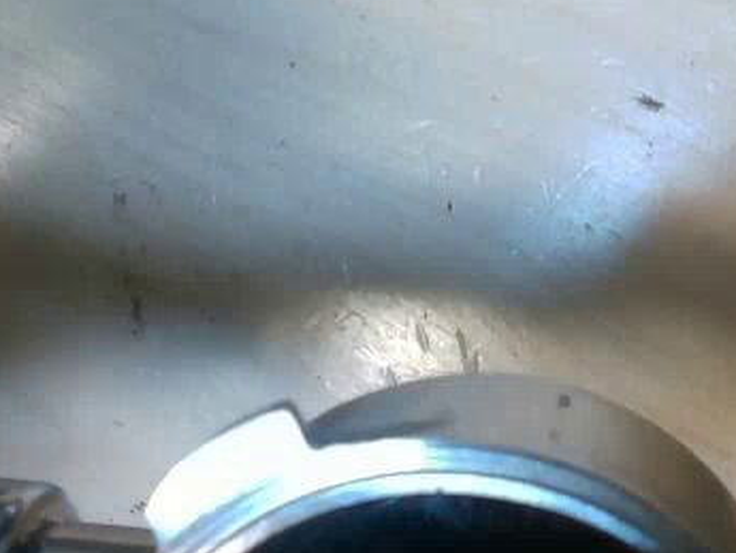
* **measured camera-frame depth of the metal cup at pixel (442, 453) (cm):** 10
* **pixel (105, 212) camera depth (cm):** 26
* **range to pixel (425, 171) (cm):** 24
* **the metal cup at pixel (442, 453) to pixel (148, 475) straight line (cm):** 17
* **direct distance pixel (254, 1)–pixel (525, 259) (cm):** 7
